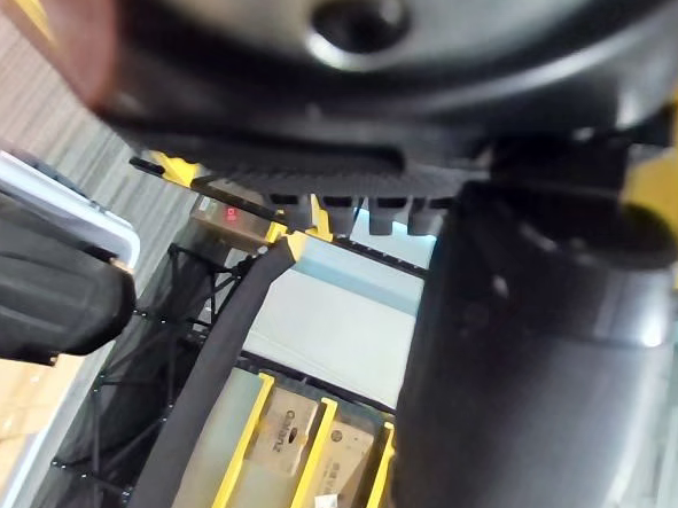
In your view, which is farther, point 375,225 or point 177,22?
point 375,225

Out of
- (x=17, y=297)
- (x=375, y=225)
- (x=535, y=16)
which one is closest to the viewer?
(x=535, y=16)

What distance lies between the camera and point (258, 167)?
0.06 meters

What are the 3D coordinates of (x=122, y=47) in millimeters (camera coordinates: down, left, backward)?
(-27, 28, -47)

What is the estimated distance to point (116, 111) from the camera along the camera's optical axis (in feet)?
0.18

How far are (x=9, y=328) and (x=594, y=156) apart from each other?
49.0 centimetres

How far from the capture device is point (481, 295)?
0.165ft

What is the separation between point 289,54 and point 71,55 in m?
0.03

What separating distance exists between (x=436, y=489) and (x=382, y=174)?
5.4 centimetres

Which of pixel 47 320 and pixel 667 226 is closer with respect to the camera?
pixel 667 226

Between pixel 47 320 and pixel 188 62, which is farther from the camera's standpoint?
pixel 47 320

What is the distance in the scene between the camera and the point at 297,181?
0.07m

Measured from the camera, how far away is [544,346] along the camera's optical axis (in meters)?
0.04

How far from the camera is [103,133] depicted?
3.645ft

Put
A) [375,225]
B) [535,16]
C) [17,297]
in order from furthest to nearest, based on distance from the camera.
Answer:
[17,297] → [375,225] → [535,16]

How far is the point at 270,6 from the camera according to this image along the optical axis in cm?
4.2

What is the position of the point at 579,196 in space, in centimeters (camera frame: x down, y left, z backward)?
(-0.8, -3.4, -4.6)

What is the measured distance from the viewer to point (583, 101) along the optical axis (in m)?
0.04

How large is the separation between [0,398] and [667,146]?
0.58m

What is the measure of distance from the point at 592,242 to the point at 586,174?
0.01m

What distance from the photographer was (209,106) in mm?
52

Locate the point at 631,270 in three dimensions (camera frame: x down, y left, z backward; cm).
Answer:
(0.2, -3.7, -4.1)

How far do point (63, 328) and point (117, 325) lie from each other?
0.09 meters
